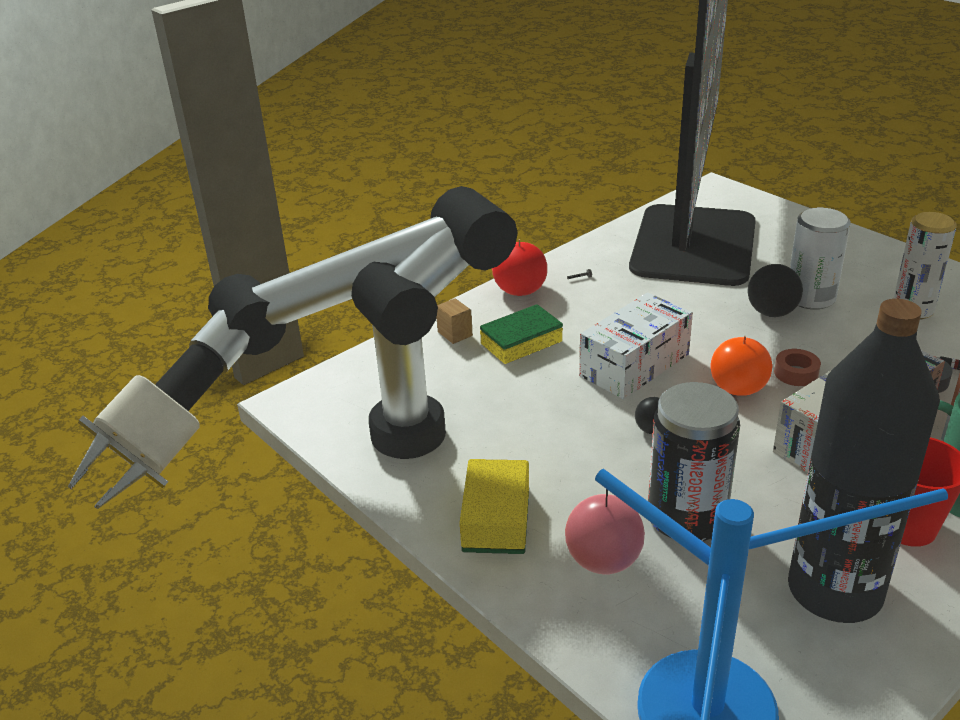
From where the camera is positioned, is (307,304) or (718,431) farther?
(307,304)

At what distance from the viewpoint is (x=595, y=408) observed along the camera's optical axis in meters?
1.193

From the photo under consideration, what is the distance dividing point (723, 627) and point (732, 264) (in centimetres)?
77.2

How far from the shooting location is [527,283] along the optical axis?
4.494 ft

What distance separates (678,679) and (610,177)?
289.5 centimetres

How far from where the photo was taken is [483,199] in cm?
105.4

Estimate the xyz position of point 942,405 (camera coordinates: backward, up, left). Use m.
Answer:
(-1.016, -0.046, -0.467)

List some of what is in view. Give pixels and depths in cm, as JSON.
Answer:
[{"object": "can", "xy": [925, 260], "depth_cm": 126.5}, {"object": "monitor", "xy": [711, 227], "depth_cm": 152.8}]

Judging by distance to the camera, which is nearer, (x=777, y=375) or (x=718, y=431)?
(x=718, y=431)

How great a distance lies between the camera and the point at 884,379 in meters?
0.783

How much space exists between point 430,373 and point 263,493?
1155mm

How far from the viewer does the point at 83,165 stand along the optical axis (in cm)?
356.4

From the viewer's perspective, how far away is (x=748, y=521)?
705mm

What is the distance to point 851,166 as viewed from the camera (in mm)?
3577

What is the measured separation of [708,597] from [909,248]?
71.4cm

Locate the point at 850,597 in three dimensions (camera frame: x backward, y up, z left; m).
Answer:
(-0.899, -0.212, -0.331)

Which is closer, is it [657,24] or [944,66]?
[944,66]

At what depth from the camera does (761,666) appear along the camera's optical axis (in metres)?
0.884
